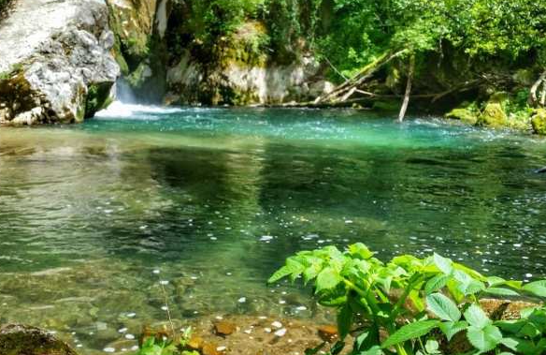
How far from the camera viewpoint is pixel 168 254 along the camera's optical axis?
5.80 meters

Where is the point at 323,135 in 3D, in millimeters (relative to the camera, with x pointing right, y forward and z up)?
(1562, 16405, 1291)

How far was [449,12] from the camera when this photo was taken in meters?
21.3

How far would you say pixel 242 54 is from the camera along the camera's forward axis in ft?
88.6

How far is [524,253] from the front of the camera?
6.10 meters

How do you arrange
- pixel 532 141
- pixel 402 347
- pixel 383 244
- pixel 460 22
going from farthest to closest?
pixel 460 22, pixel 532 141, pixel 383 244, pixel 402 347

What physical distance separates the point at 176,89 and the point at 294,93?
6073 mm

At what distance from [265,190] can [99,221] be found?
9.71 feet

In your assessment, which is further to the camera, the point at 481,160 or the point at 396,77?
the point at 396,77

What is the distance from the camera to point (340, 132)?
56.5 feet

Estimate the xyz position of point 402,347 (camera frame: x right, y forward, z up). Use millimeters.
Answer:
(478, 1988, -628)

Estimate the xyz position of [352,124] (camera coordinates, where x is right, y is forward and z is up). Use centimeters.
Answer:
(296, 1983, 198)

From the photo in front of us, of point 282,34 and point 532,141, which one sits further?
point 282,34

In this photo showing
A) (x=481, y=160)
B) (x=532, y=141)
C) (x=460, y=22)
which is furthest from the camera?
(x=460, y=22)

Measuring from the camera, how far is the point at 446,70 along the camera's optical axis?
25044mm

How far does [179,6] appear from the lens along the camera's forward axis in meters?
27.6

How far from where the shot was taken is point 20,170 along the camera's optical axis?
31.9 feet

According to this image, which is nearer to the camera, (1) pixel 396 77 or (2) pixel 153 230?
(2) pixel 153 230

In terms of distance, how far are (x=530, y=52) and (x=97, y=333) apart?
78.4ft

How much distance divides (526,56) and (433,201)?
18.2 meters

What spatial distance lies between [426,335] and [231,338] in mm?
1971

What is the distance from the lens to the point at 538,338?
1.91m

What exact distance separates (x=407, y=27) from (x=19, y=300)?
2238cm
